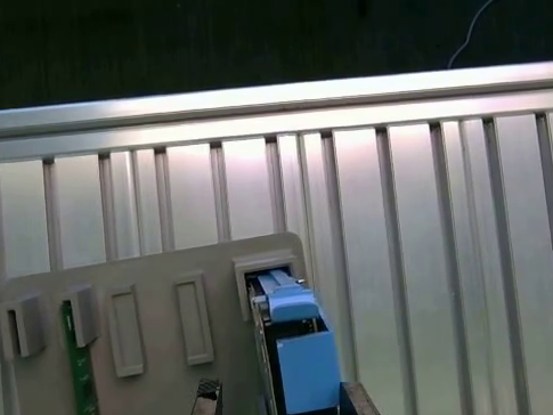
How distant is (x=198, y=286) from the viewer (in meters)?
0.298

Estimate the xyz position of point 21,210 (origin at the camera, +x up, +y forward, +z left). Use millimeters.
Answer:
(-2, 304, 178)

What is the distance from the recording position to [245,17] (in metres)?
1.058

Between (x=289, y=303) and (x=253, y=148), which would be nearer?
(x=289, y=303)

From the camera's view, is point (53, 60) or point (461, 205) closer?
point (461, 205)

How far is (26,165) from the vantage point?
0.306 meters

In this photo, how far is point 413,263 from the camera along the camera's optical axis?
1.068ft

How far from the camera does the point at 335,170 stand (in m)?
0.324

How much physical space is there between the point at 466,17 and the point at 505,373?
105.2 cm

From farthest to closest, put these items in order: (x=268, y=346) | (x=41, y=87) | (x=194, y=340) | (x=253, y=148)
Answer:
1. (x=41, y=87)
2. (x=253, y=148)
3. (x=194, y=340)
4. (x=268, y=346)

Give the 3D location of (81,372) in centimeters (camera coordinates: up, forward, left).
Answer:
(-10.6, 28.3, 12.5)

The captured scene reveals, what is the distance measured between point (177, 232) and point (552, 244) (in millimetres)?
270

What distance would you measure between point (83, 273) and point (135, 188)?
0.067 meters

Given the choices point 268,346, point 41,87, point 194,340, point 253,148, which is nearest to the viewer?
point 268,346

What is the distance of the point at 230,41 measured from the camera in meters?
1.053

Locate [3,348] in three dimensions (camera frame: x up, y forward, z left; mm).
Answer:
(-89, 274, 172)

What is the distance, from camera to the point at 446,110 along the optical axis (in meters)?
0.331

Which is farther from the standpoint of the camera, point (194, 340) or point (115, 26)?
point (115, 26)

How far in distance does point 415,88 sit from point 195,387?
10.21 inches

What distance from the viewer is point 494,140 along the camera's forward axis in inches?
13.23

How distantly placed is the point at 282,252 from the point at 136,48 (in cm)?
89.1

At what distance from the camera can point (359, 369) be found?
1.046 ft

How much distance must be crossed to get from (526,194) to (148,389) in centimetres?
29.9
